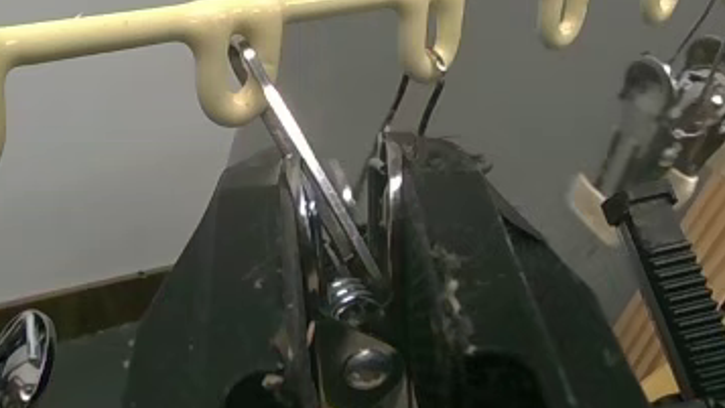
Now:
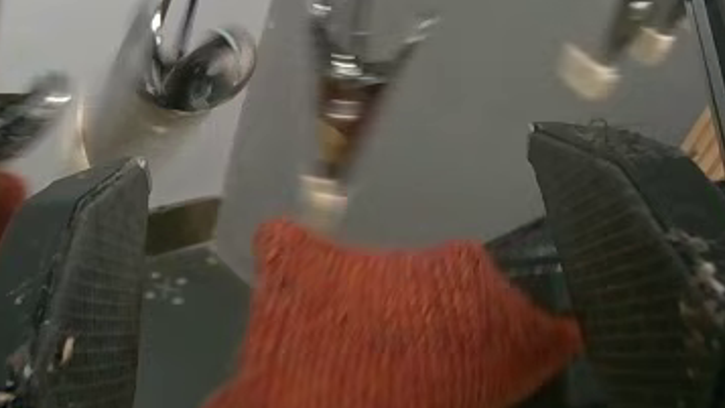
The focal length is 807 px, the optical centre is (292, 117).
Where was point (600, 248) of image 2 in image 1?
on the gripper
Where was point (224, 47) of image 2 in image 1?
moved
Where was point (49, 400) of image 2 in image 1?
on the gripper
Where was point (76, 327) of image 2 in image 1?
on the gripper
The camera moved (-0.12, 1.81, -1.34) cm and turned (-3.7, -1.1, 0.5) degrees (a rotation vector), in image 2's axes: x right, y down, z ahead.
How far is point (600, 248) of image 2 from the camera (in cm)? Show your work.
Match in image 1: it moves with the camera, so can't triangulate
Depth by eye ≈ 8.8 cm
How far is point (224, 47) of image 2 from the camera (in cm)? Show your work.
Match in image 1: it moved, so can't triangulate
Depth by eye ≈ 16.8 cm
